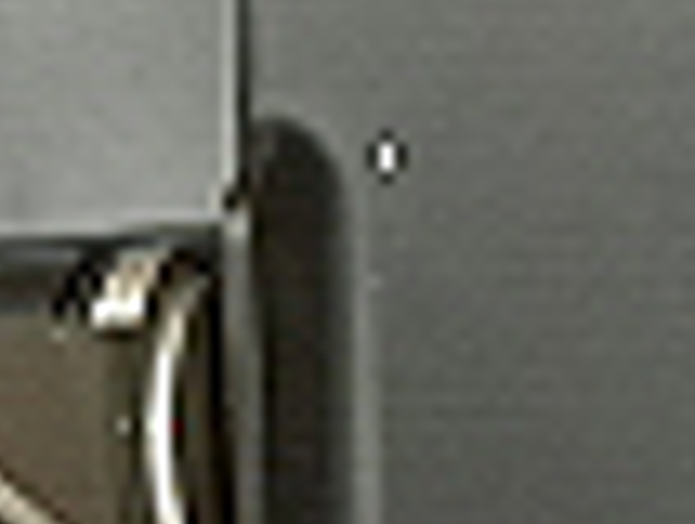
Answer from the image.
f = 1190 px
Between point 373,85 and point 19,478, the one lying at greater depth is point 373,85.
Between point 360,334 and point 32,137, the one lying at greater depth is point 32,137.
The range from the camera to point 531,307 is 395mm.
Seen from the camera, point 557,163 lies at a depth of 403mm.
The range from the camera to point 544,307 is 394mm.
A string stretched from point 19,478 to point 531,307 would measure 181mm.
